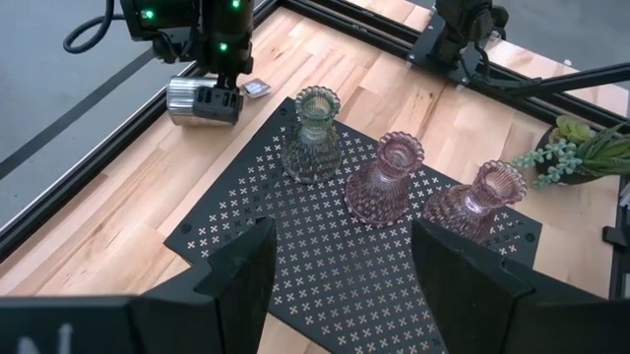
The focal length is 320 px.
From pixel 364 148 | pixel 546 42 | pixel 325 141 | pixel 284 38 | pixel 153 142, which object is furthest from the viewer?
pixel 546 42

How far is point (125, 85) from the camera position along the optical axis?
5.588ft

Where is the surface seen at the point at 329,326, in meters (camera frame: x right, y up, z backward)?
(0.010, -0.126, -0.273)

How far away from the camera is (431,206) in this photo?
0.315 meters

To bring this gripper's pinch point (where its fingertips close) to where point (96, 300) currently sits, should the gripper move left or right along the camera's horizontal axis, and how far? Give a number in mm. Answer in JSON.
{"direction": "left", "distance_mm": 35}

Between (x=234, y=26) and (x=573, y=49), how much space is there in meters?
2.489

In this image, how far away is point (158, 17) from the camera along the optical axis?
1.023 feet

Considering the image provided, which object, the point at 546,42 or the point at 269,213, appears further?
the point at 546,42

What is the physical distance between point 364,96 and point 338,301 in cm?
40.0

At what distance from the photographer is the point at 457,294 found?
0.078 meters

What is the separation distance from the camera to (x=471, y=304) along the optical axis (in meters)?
0.072

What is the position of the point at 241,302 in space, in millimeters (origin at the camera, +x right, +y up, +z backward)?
(-17, -27, -70)

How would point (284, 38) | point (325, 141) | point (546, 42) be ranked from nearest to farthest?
point (325, 141), point (284, 38), point (546, 42)

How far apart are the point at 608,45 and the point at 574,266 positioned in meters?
2.434

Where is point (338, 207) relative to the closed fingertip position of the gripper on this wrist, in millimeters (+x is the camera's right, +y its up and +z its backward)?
(11, -9, -217)

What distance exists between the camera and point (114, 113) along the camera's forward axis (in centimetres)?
160.3

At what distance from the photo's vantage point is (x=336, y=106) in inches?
10.90

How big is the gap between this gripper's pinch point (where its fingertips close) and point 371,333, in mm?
202

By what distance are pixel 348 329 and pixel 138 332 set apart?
10.48 inches

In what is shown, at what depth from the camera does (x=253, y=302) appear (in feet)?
0.256

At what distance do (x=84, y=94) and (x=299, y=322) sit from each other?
1908 mm

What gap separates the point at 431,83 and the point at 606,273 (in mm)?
411

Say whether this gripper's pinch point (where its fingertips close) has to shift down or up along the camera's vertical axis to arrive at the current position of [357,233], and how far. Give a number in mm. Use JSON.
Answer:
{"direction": "down", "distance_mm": 34}

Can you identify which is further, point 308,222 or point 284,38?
point 284,38

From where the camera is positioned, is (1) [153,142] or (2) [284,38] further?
(2) [284,38]

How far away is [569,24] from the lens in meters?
2.150

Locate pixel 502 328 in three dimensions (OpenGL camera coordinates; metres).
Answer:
(0.036, -0.029, -0.062)
